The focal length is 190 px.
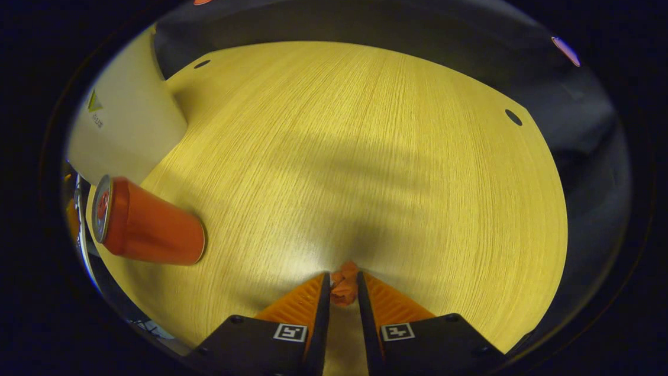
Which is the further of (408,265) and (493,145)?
(493,145)

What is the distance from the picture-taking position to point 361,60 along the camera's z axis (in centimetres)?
29.3

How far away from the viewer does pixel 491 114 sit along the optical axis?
0.803 feet

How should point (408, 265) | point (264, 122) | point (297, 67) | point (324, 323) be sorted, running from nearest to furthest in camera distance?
point (324, 323) < point (408, 265) < point (264, 122) < point (297, 67)

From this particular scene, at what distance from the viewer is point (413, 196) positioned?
169 millimetres

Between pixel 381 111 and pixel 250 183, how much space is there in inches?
7.15

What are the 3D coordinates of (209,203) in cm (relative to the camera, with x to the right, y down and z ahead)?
(-12.9, 1.8, 16.6)

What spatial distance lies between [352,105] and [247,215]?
0.621 ft

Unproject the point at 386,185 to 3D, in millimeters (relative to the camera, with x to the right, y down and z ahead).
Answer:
(49, -3, 173)

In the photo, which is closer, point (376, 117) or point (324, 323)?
point (324, 323)

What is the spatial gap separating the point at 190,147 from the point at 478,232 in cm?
37.0

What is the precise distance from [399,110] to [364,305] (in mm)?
246

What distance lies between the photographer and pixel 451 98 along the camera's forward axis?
9.87 inches

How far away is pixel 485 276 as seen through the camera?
13.0 cm

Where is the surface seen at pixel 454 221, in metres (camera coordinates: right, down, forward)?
(0.118, 0.037, 0.157)

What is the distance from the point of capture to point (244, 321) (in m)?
0.063

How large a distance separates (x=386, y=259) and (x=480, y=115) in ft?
1.039

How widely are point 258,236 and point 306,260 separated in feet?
0.156

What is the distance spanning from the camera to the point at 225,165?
18.0 cm

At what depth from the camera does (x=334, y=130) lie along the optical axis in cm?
20.1

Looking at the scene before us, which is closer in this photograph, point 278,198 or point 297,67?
point 278,198

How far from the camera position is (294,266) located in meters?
0.142

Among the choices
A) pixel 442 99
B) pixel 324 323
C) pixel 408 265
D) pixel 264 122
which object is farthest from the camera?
pixel 442 99
